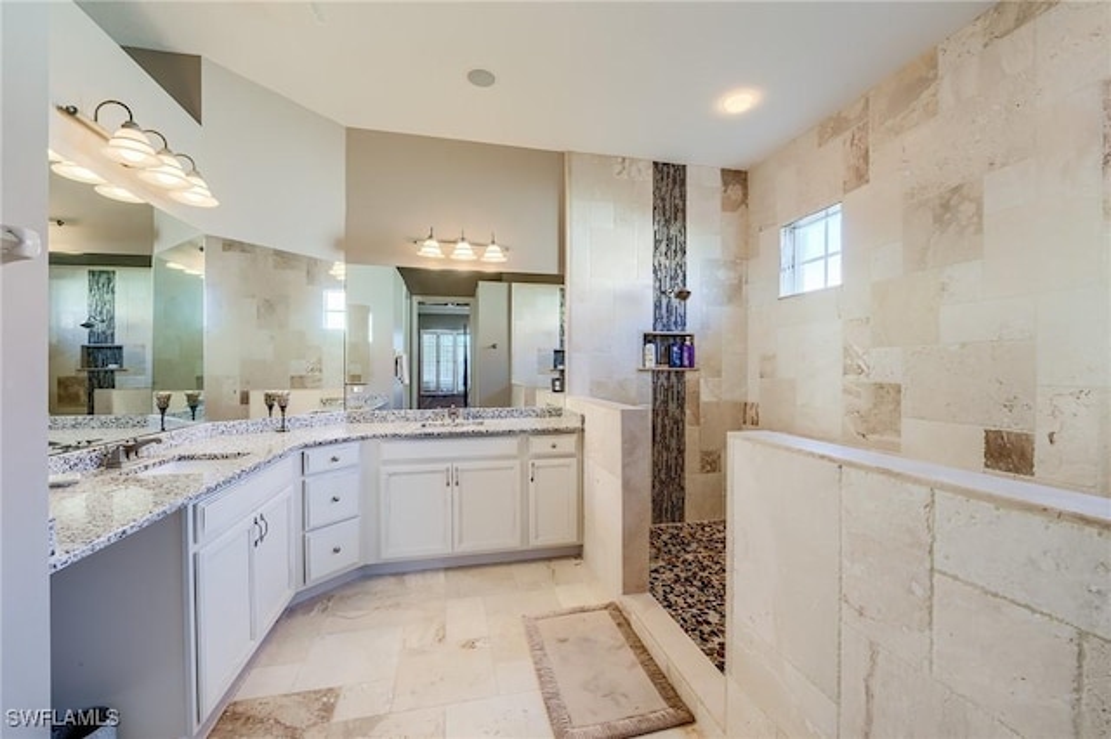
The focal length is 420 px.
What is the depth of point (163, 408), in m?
2.02
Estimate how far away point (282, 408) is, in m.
2.59
